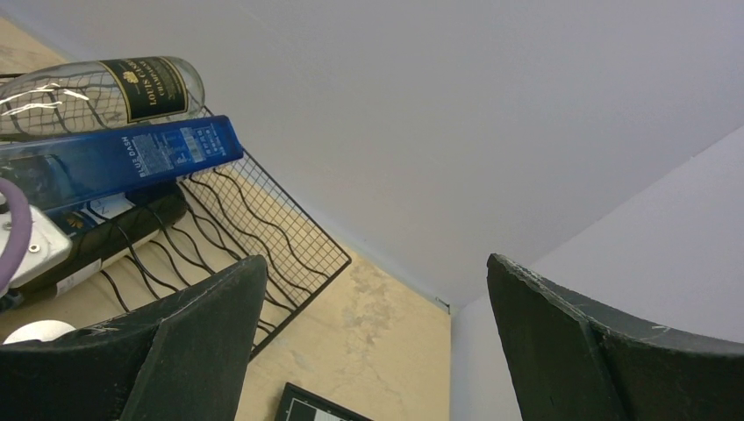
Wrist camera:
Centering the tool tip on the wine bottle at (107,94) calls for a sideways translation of twenty-eight centimetres to the left.
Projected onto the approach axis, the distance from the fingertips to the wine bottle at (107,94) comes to twenty-eight centimetres.
